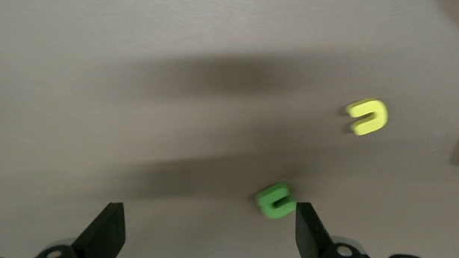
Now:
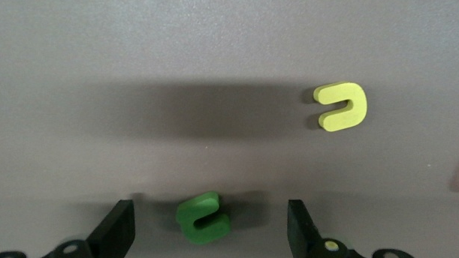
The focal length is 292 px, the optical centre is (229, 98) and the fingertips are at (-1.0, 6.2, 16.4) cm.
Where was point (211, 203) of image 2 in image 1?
[282, 190]
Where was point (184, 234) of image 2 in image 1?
[265, 212]
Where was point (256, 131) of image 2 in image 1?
[307, 138]
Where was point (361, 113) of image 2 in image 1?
[383, 120]
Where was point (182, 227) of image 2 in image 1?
[264, 208]
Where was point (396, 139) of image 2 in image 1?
[408, 134]
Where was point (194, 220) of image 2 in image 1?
[272, 202]
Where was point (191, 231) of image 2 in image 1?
[269, 210]
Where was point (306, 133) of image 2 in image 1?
[342, 136]
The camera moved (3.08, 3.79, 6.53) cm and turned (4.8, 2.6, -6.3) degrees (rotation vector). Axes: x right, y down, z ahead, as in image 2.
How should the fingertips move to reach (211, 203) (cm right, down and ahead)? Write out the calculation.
Match in image 1: (282, 190)
Lens distortion: small
With the camera's turn undone = (282, 190) rotated by (-4.8, -2.6, 6.3) degrees = (258, 222)
Parallax in x = 258 − 211 = 47 px
Pixels from centre = 258 − 229 = 29 px
Depth = (focal length × move right − pixels from centre × move ahead) ÷ parallax = (292 × 3.08 − 29 × 6.53) ÷ 47 = (899.36 − 189.37) ÷ 47 = 709.99 ÷ 47 = 15.1 cm
Right of the camera = (x − centre x) × depth ÷ focal length = (211 − 229) × 15.1 ÷ 292 = -0.9 cm
Down from the camera = (y − centre y) × depth ÷ focal length = (203 − 98) × 15.1 ÷ 292 = 5.4 cm
Offset = (right, down, depth) − fingertips = (-0.9, 5.4, 15.1) − (-1.0, 6.2, 16.4) = (0.1, -0.8, -1.3) cm
Between the fingers? yes
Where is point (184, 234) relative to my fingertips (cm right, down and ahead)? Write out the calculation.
Match in image 1: (265, 212)
Lens distortion: small
With the camera's turn undone = (265, 212) rotated by (-4.8, -2.6, 6.3) degrees = (238, 243)
Parallax in x = 238 − 184 = 54 px
Pixels from centre = 238 − 229 = 9 px
Depth = (focal length × move right − pixels from centre × move ahead) ÷ parallax = (292 × 3.08 − 9 × 6.53) ÷ 54 = (899.36 − 58.77) ÷ 54 = 840.59 ÷ 54 = 15.6 cm
Right of the camera = (x − centre x) × depth ÷ focal length = (184 − 229) × 15.6 ÷ 292 = -2.4 cm
Down from the camera = (y − centre y) × depth ÷ focal length = (234 − 98) × 15.6 ÷ 292 = 7.3 cm
Offset = (right, down, depth) − fingertips = (-2.4, 7.3, 15.6) − (-1.0, 6.2, 16.4) = (-1.4, 1.1, -0.8) cm
Between the fingers? yes
